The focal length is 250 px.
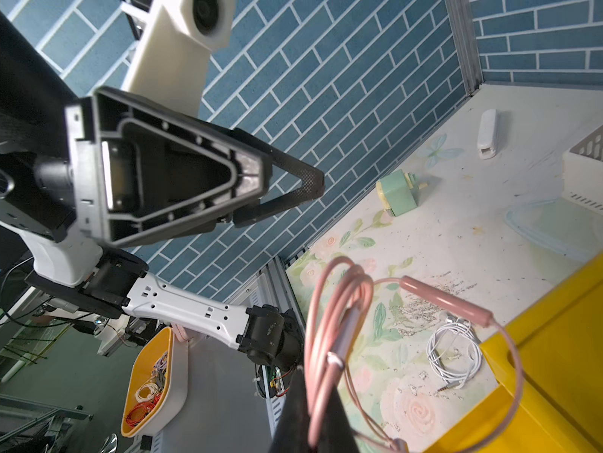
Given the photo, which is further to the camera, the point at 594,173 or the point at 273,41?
the point at 273,41

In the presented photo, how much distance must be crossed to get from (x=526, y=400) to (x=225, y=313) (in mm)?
384

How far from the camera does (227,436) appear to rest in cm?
51.1

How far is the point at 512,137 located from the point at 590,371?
53.0cm

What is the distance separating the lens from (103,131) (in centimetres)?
11.0

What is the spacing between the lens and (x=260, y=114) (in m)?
0.593

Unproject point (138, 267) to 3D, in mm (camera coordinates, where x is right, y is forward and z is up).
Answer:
(-263, 414, -63)

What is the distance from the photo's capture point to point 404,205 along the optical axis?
55.6cm

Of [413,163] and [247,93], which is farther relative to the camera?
[413,163]

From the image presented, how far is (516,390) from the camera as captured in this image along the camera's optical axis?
0.468 feet

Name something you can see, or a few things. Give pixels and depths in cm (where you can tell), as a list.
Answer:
- clear lid [551,227]
- drawer [582,325]: 14.8 cm
- pinkish wired earphones [332,314]: 7.9 cm
- green gadget [398,193]: 53.1 cm

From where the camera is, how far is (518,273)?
0.377 meters

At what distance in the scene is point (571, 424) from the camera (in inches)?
5.10

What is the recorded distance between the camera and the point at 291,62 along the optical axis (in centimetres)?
56.6

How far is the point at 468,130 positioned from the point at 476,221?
25.9 centimetres

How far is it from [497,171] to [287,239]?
1.704ft

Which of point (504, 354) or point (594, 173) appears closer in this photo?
point (504, 354)

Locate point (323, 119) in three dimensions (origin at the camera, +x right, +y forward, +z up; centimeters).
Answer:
(5.5, 64.1, 24.8)
